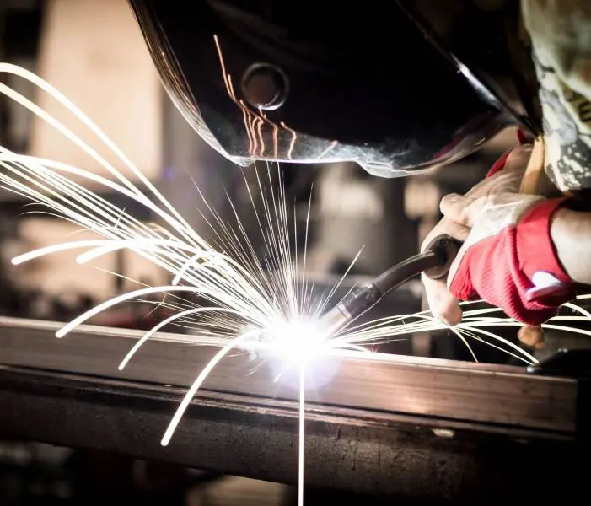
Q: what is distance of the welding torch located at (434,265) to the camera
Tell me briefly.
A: In this image, the depth of the welding torch located at (434,265) is roughly 75.3 cm.
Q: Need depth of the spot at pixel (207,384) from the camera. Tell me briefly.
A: The estimated depth of the spot at pixel (207,384) from the camera is 85.0 cm.
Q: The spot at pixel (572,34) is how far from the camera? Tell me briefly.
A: In camera coordinates, the spot at pixel (572,34) has a depth of 62.9 cm.
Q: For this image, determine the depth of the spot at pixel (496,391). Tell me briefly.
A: Seen from the camera, the spot at pixel (496,391) lies at a depth of 76.5 cm.
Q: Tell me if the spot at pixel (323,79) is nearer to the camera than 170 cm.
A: yes
